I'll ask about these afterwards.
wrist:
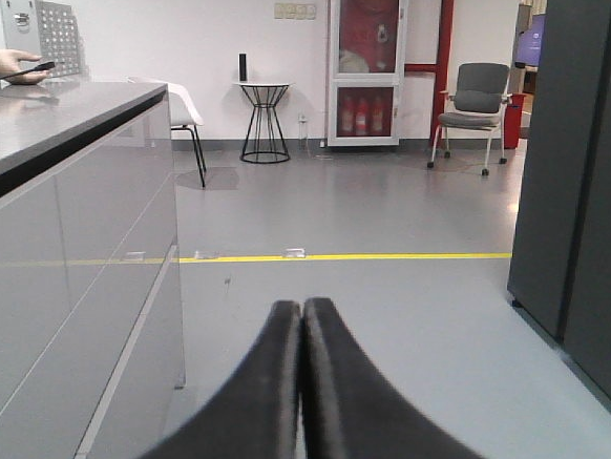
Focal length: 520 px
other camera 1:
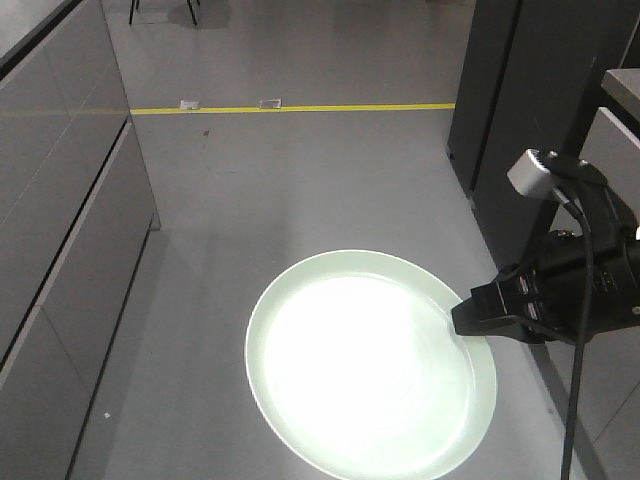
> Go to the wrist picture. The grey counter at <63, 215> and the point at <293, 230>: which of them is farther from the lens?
The point at <293, 230>
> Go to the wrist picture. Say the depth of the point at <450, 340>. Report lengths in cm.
193.4 centimetres
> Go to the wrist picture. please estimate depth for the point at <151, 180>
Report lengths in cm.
114.6 centimetres
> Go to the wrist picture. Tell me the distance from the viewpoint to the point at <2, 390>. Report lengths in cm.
51.4 centimetres
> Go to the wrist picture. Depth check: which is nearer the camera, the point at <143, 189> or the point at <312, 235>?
The point at <143, 189>
